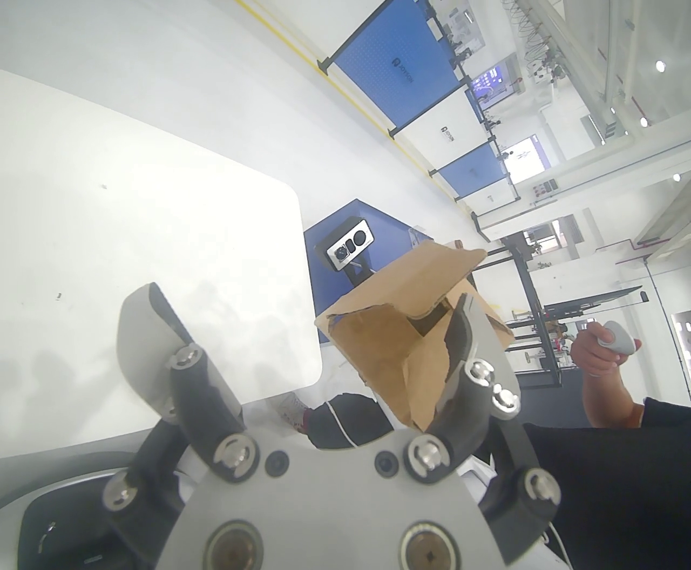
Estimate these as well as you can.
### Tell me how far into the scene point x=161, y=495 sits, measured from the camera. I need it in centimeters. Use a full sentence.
Relative to the camera, point x=161, y=495 sits at a depth of 6 cm.

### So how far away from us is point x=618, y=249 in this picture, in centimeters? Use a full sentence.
The camera is separated from point x=618, y=249 by 513 cm.

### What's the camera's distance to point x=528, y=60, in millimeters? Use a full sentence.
Measured from the camera, point x=528, y=60 is 4751 mm away.

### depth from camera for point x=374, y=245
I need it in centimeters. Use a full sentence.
The depth of point x=374, y=245 is 81 cm.

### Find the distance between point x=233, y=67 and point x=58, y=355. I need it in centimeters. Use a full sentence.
Point x=233, y=67 and point x=58, y=355 sit about 226 cm from each other.

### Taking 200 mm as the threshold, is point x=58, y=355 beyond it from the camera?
Yes.

